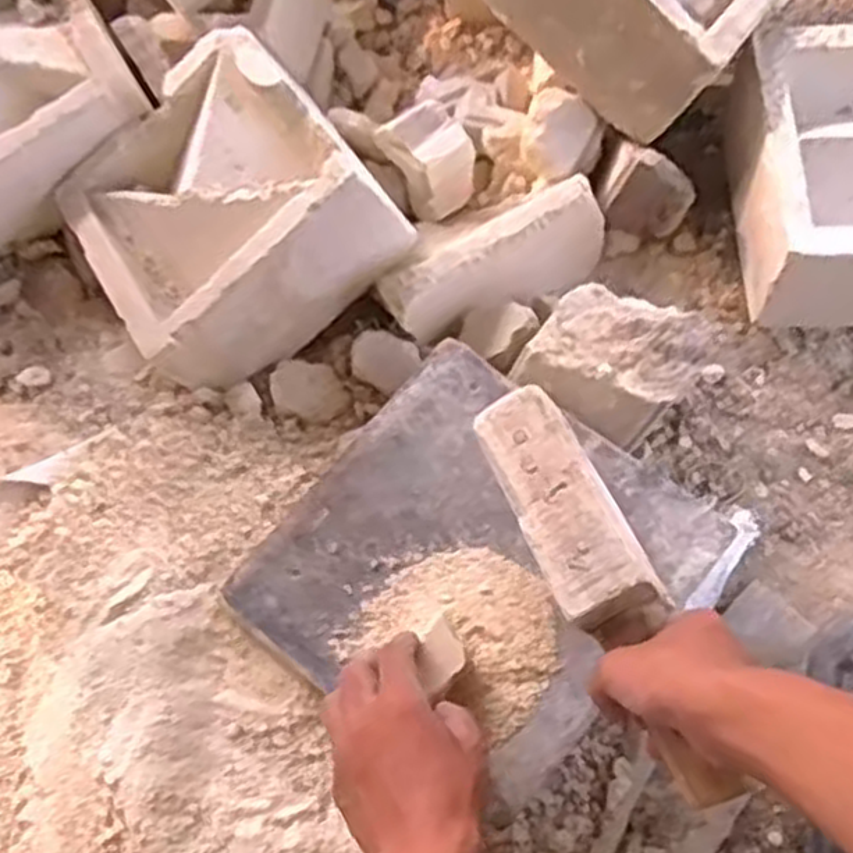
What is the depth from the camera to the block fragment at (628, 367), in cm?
70.9
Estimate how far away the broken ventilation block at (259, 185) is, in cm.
76.8
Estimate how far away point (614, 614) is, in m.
0.531
